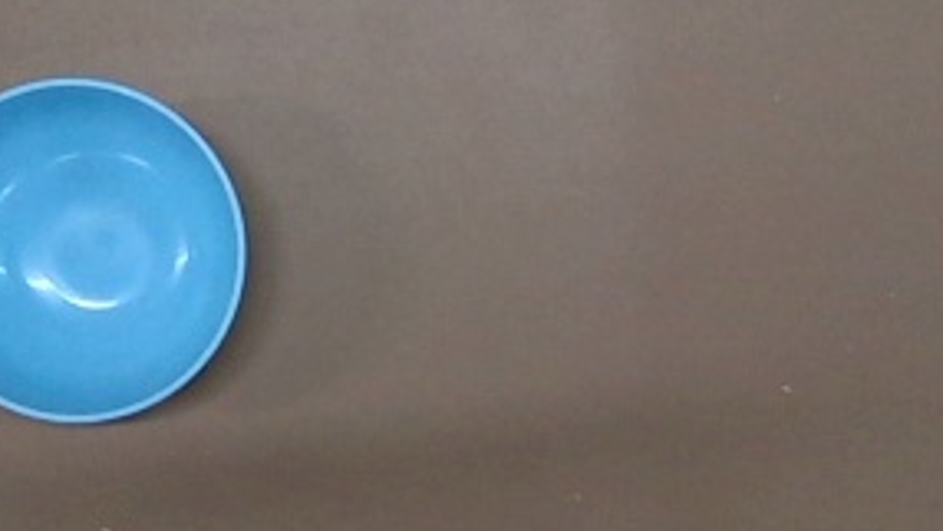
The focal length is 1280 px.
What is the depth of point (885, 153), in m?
0.547
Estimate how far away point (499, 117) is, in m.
0.546
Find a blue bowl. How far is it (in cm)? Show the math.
Pixel: (70, 239)
Endpoints: (74, 80), (74, 420)
Span in pixels = 420 - 80 = 340 px
Physical span ≈ 13.5 cm
Depth = focal length * physical span / span in pixels = 1280 * 13.5 / 340 = 50.8 cm
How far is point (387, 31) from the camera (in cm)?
54.3
